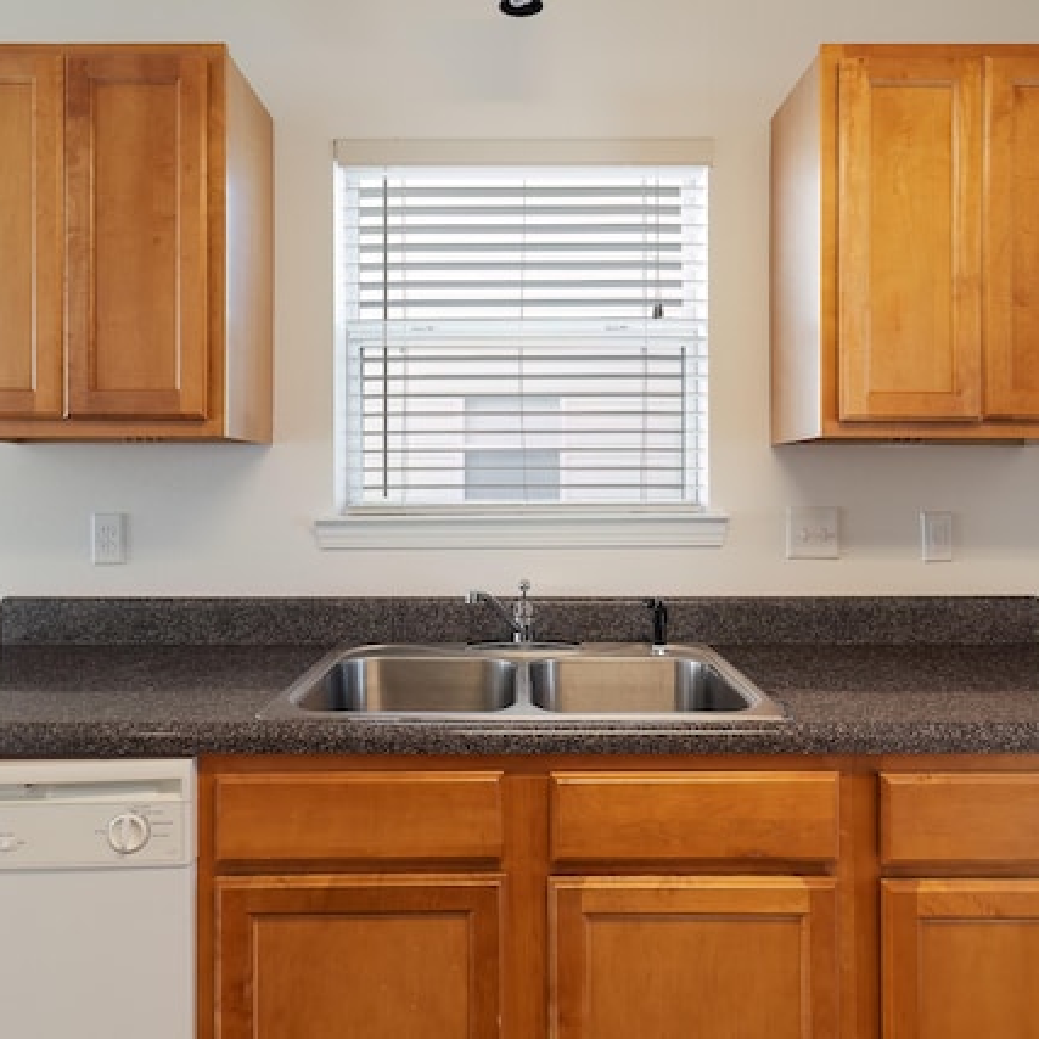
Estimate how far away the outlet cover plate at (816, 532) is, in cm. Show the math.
Endpoints: (785, 532), (840, 532)
Actual span ≈ 12.9 cm
Apparent span = 840 − 785 = 55 px
Focal length ≈ 880 px
Depth = focal length × actual span / apparent span = 880 × 12.9 / 55 = 206.4 cm
